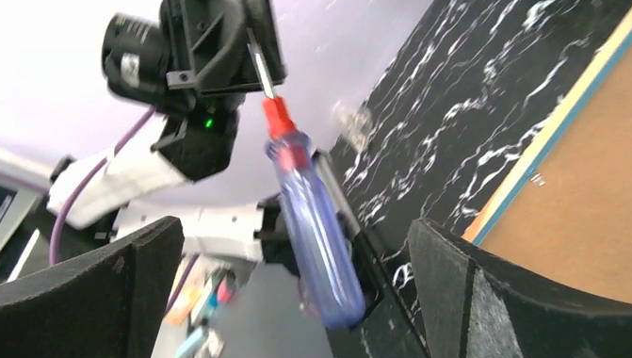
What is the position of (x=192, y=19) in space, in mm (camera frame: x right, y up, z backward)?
(-80, 104, -263)

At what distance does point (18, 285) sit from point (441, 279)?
0.335 ft

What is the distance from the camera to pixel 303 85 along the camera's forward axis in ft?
2.54

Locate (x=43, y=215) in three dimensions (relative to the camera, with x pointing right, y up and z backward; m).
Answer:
(-0.311, -0.041, -0.462)

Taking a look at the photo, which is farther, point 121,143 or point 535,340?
point 121,143

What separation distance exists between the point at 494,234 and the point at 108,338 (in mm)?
376

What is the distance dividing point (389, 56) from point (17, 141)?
2.275ft

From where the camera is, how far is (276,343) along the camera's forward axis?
2.238ft

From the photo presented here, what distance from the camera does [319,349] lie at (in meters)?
0.57

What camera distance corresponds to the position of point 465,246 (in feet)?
0.37

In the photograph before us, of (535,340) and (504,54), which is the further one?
(504,54)

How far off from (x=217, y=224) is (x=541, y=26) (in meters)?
0.46

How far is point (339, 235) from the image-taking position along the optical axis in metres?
0.17

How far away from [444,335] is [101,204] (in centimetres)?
46.0

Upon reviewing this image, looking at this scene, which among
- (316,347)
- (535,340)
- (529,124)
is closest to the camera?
(535,340)

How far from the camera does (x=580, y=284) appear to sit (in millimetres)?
312

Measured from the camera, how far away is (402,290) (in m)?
0.48

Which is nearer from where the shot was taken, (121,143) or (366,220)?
(121,143)

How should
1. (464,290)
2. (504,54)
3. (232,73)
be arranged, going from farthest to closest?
(504,54) → (232,73) → (464,290)

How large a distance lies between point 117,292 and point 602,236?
1.132 ft

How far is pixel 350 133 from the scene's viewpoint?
72.4 centimetres

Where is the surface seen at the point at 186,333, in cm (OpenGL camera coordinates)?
(-32.6, -38.6, -102.0)

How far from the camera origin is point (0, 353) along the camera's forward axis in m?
0.06
